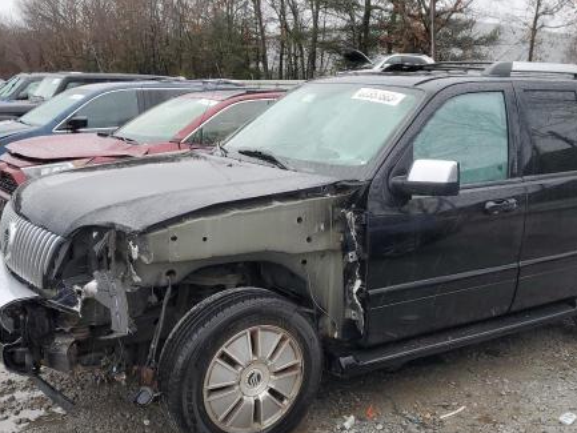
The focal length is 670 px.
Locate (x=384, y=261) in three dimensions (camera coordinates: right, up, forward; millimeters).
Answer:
(513, -242, 3571)

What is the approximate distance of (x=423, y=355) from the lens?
12.5 feet

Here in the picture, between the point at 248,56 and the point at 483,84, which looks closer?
the point at 483,84

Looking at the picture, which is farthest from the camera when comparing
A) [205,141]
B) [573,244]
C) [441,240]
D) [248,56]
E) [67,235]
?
[248,56]

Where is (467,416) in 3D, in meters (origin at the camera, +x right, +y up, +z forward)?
(1.04, -1.16, 3.81)

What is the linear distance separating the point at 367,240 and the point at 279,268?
0.49 m

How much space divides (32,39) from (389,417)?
199 feet

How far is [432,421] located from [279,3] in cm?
3131

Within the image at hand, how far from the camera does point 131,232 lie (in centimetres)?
298

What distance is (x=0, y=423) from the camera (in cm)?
373

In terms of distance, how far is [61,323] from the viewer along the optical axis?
11.1ft

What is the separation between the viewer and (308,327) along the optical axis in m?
3.42

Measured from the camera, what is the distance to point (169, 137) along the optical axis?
742 cm

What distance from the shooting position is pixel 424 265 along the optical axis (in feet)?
12.2

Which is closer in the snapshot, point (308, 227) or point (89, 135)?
point (308, 227)

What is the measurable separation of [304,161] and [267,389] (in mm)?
1294

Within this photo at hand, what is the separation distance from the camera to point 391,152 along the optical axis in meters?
3.61

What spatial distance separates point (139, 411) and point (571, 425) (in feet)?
8.11

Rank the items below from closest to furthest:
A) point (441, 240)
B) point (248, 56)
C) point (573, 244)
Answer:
point (441, 240)
point (573, 244)
point (248, 56)

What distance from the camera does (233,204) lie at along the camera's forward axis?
126 inches

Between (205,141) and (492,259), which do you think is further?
(205,141)

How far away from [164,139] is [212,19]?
29232mm

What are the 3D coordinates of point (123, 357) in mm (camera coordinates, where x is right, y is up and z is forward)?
(-834, -716, 3431)
